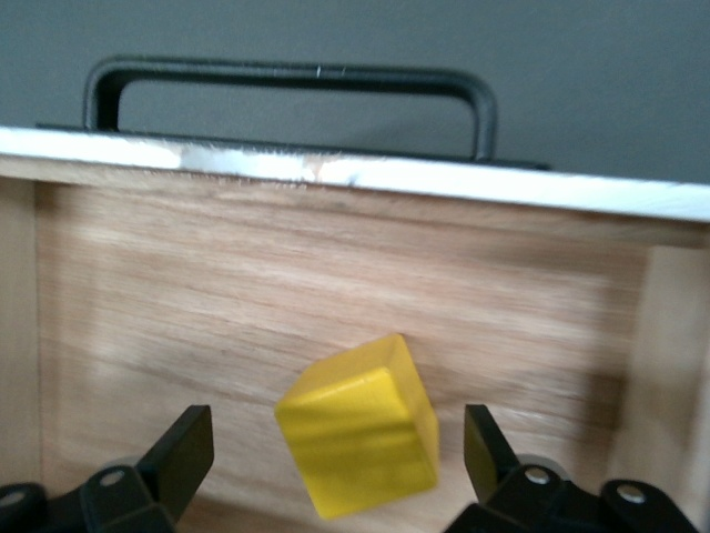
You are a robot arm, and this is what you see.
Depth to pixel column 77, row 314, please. 220 millimetres
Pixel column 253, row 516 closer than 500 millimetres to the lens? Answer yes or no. Yes
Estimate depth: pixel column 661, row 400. 164 millimetres
